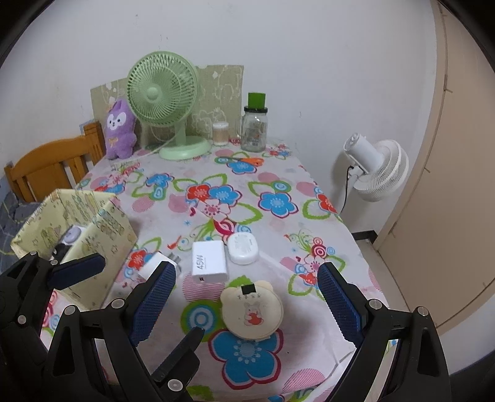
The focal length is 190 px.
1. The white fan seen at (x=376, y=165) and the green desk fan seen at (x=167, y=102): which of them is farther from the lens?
the white fan
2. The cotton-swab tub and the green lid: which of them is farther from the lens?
the cotton-swab tub
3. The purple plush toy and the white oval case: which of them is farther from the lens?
the purple plush toy
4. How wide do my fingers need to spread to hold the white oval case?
1.7 in
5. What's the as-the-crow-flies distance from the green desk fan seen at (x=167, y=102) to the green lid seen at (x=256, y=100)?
9.8 in
